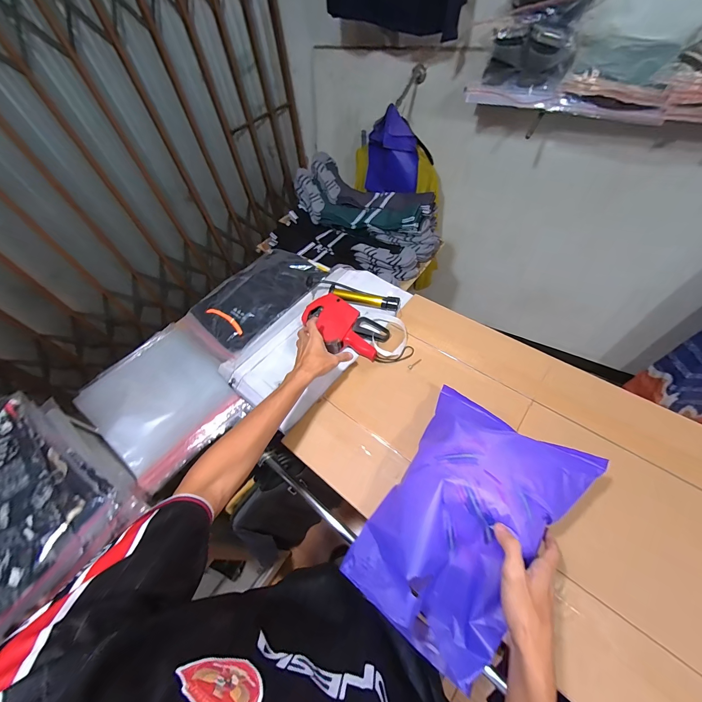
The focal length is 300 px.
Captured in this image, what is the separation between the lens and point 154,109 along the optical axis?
132.0cm

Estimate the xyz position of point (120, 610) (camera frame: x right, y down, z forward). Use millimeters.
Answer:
(-173, 194, 229)

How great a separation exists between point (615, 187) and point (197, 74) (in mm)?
1861

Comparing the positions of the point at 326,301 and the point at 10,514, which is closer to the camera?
the point at 10,514

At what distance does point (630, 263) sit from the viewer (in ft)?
4.467

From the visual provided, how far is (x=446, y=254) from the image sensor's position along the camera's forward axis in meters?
1.752

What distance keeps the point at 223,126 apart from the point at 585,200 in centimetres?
175.0

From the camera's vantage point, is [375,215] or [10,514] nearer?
[10,514]

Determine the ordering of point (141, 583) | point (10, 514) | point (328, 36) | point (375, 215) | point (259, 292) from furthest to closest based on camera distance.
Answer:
point (328, 36)
point (375, 215)
point (259, 292)
point (10, 514)
point (141, 583)

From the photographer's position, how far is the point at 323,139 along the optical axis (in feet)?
5.720

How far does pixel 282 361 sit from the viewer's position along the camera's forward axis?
75.9 cm

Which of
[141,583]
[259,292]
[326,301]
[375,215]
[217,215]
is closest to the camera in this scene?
[141,583]

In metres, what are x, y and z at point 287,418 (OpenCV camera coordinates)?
(-0.136, 0.145, 0.659)

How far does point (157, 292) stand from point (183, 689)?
183.7 centimetres

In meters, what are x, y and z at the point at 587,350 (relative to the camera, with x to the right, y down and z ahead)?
(1.256, -0.004, 1.622)

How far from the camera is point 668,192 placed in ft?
3.840

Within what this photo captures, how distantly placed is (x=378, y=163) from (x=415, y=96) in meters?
0.359

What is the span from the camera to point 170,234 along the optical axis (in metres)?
1.602

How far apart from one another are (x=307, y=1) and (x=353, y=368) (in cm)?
166.4

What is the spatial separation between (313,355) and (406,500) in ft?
0.983

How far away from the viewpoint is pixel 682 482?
20.28 inches

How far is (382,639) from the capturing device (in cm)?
42.2

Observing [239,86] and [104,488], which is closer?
[104,488]
